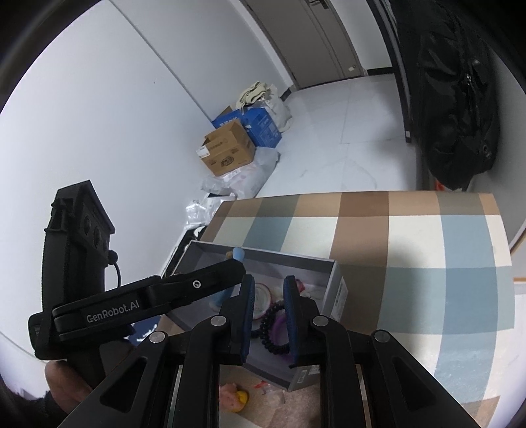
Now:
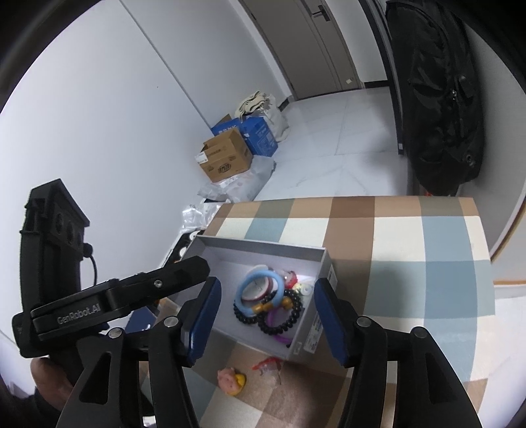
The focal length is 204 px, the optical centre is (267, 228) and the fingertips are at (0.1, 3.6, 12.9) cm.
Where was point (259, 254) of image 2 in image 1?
[263, 262]
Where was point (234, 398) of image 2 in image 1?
[237, 415]
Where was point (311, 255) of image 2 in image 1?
[320, 267]
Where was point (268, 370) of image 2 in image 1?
[271, 390]
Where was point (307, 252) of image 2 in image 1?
[316, 263]
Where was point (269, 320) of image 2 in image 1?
[273, 337]
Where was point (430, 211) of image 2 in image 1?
[448, 209]
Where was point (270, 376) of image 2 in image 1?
[273, 396]
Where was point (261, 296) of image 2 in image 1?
[265, 309]
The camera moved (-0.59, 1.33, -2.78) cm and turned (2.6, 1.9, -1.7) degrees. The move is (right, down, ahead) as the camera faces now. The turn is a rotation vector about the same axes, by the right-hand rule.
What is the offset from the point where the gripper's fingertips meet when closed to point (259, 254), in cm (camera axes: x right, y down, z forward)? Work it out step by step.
Match in image 1: (263, 262)
Lens distortion: small
Corrected for the turn = (263, 262) rotated by (-2.6, -1.9, 1.7) degrees = (255, 271)
Shift in y = 271 − 254 = 17 px
Pixels from centre = 271 − 228 = 43 px
Depth = (focal length × move down − pixels from centre × move ahead) / shift = (204 × 1.33 − 43 × (-2.78)) / 17 = (271.32 − (-119.54)) / 17 = 390.86 / 17 = 23.0 cm
Right of the camera = (x − centre x) × depth / focal length = (259 − 267) × 23.0 / 204 = -0.9 cm
Down from the camera = (y − centre y) × depth / focal length = (254 − 228) × 23.0 / 204 = 2.9 cm
Offset = (right, down, depth) − fingertips = (-0.9, 2.9, 23.0) − (0.1, 3.6, 12.9) = (-1.0, -0.7, 10.1) cm
Between the fingers? no
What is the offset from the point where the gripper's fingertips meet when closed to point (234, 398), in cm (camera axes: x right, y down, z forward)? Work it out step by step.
Match in image 1: (237, 415)
Lens distortion: too large to triangulate
Estimated depth ≈ 15.7 cm
Right of the camera ≈ -3.5 cm
Down from the camera ≈ 18.0 cm
Offset = (right, down, depth) − fingertips = (-3.5, 18.0, 15.7) − (0.1, 3.6, 12.9) = (-3.6, 14.4, 2.8) cm
Between the fingers? no
